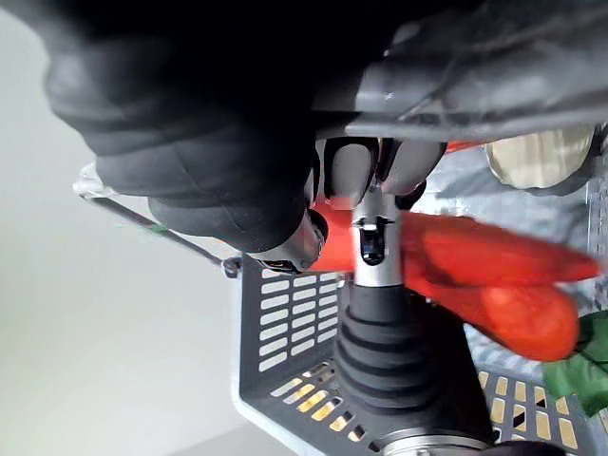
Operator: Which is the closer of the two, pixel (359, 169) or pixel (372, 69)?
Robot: Pixel (372, 69).
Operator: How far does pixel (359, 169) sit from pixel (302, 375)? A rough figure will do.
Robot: Approx. 0.30 m.
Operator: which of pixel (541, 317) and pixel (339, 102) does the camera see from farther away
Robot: Pixel (541, 317).
